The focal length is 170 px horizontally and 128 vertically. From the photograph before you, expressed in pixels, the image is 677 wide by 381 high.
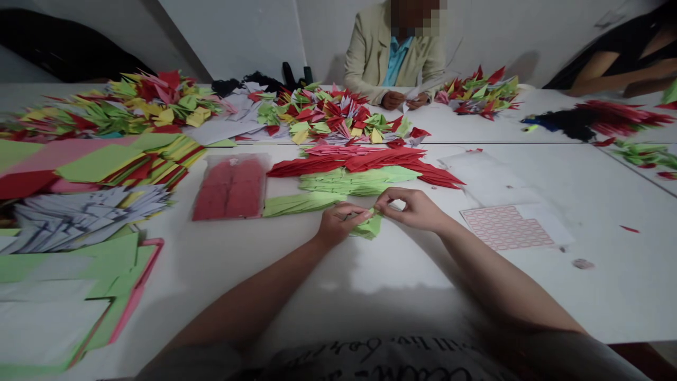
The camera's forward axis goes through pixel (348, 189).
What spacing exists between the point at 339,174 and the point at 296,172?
0.352ft

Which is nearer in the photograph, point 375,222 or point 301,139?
point 375,222

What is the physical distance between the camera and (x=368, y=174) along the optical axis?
0.397 m

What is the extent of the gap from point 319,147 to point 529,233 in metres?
0.552

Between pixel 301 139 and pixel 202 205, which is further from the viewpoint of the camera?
pixel 301 139

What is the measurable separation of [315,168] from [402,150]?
0.233 m

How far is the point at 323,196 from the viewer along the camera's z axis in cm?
39.0

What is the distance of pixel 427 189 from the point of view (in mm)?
444

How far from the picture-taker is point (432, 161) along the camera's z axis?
1.657 feet

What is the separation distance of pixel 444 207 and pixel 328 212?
29.3cm

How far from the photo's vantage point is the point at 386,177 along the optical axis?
0.392m

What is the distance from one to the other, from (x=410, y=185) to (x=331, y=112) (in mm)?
392

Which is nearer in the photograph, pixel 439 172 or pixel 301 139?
pixel 439 172

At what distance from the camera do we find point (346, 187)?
16.03 inches

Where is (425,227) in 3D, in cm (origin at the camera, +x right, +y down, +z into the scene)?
(11.4, 7.4, 24.7)

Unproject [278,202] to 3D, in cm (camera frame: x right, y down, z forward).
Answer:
(-16.3, 3.6, 38.4)

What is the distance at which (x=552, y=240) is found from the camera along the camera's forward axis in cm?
36.4

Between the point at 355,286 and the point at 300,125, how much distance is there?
0.547m

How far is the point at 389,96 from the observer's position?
61.6 cm

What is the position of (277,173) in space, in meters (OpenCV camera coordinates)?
(-0.182, -0.057, 0.424)

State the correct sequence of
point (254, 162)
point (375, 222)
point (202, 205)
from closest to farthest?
point (375, 222)
point (202, 205)
point (254, 162)

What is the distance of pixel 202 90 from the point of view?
591 mm

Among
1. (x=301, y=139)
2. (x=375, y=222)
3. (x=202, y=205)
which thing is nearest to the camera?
(x=375, y=222)
